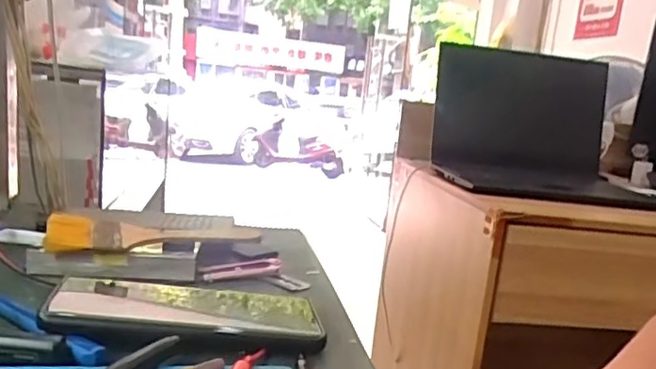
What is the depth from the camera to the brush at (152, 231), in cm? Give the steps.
Edges: (44, 233), (258, 229)
Real size across the view ≈ 17.6 cm
Size in the image = √((258 - 44)² + (233 - 229)²) = 214 px
Focal length ≈ 610 px
Distance = focal length · real size / size in the image = 610 · 17.6 / 214 = 50.2 cm
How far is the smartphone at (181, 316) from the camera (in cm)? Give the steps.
Edges: (43, 303), (324, 328)
Real size across the view ≈ 18.1 cm
Size in the image = √((324 - 43)² + (328 - 303)²) = 282 px
Distance = focal length · real size / size in the image = 610 · 18.1 / 282 = 39.2 cm
